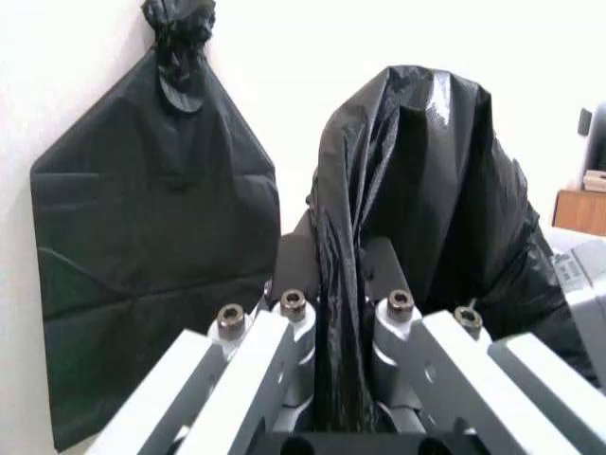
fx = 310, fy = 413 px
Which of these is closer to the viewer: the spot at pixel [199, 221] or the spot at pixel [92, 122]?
the spot at pixel [92, 122]
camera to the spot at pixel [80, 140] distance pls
34.5 cm
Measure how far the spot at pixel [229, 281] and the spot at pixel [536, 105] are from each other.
125.3 cm
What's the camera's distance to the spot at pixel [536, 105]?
114.3 cm
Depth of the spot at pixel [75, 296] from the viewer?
35.4 cm
